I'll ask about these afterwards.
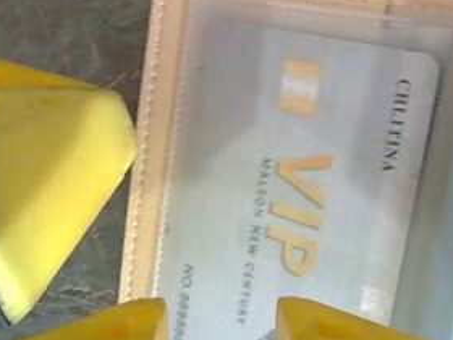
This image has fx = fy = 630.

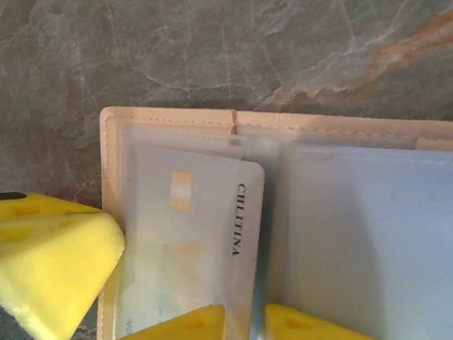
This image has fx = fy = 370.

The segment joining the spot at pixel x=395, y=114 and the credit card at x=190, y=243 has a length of 0.06 m.
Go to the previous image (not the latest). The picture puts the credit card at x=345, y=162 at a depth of 0.13 m.
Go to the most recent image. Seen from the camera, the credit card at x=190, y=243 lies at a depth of 0.10 m.
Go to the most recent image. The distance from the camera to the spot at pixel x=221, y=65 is 0.10 m.
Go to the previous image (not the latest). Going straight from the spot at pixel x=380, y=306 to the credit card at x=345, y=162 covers 0.03 m.
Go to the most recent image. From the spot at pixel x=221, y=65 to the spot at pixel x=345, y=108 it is 0.04 m.
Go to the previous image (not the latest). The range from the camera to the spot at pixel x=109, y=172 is 0.12 m.
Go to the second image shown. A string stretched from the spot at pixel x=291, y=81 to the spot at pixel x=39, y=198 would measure 0.10 m.
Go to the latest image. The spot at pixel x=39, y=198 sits 0.13 m from the camera.
